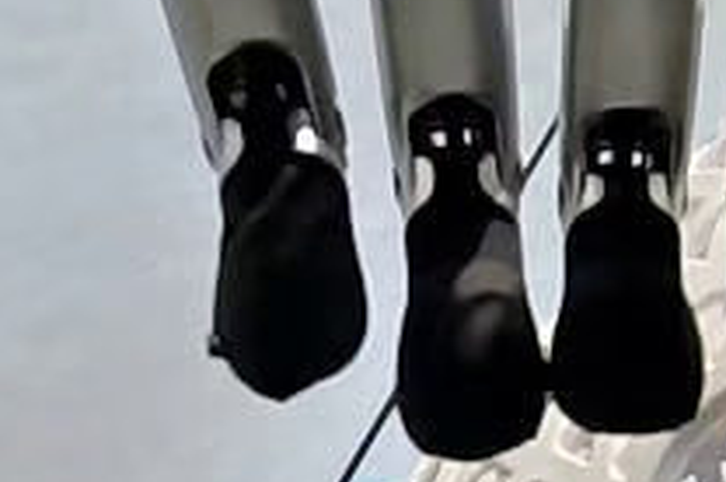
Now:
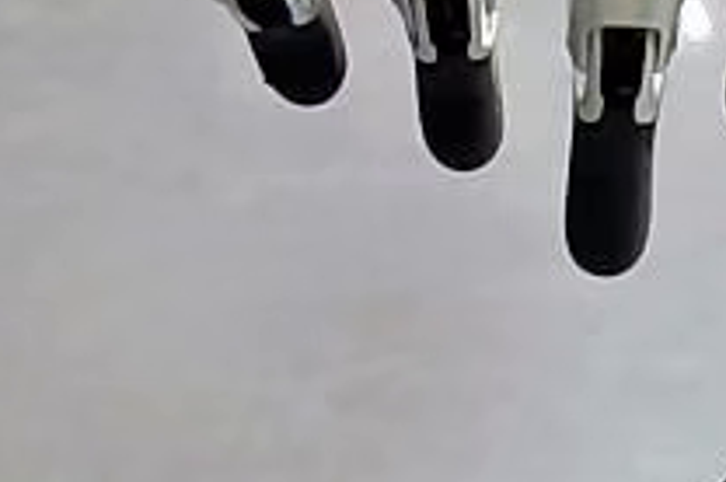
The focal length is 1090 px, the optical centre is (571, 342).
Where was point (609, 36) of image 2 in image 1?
moved
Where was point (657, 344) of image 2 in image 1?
hidden
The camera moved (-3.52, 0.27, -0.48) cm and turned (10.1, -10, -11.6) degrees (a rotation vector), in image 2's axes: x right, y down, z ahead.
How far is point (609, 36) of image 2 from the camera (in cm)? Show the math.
Match in image 1: it moved, so can't triangulate
Depth by eye ≈ 17.1 cm
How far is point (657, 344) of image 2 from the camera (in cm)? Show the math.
Match in image 1: hidden, so can't triangulate
Depth by eye ≈ 63.7 cm
